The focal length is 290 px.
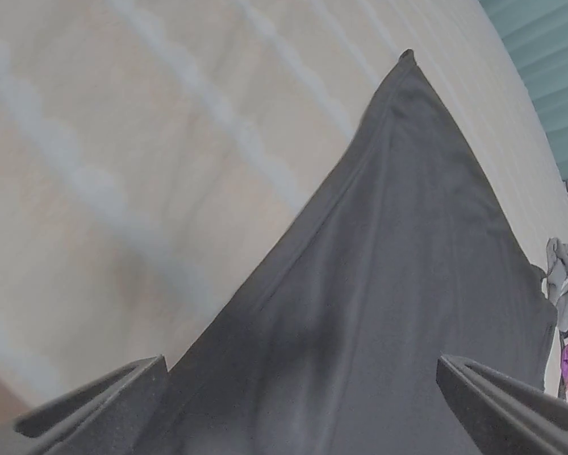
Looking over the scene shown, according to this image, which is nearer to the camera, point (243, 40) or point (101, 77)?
point (101, 77)

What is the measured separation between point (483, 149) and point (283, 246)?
0.377 metres

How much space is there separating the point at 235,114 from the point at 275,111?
0.028m

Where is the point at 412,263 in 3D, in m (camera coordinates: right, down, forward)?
(0.099, 0.028, 0.216)

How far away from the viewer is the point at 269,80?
0.176 metres

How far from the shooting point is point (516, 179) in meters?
0.457

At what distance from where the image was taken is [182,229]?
135 millimetres

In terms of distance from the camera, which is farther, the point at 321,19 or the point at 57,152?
the point at 321,19

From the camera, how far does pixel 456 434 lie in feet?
0.743

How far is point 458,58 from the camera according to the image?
397mm

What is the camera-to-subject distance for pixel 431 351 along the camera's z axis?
8.54 inches

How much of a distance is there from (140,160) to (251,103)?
0.074 metres

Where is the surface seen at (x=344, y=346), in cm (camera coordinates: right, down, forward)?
(3.5, 7.1, 16.7)

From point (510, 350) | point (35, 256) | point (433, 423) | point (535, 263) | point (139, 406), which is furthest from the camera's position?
point (535, 263)

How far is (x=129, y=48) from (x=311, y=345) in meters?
0.186

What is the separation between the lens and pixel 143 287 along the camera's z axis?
0.398 feet

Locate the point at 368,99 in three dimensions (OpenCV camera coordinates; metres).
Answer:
(0.071, -0.108, 0.230)

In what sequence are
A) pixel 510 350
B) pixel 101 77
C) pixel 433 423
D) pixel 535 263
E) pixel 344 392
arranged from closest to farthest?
pixel 101 77
pixel 344 392
pixel 433 423
pixel 510 350
pixel 535 263

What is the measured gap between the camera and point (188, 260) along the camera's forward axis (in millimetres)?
134

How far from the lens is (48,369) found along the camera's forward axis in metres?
0.097

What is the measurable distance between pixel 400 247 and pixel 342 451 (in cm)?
14.7

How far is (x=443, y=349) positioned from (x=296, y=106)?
0.764 ft

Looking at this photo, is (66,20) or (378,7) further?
(378,7)
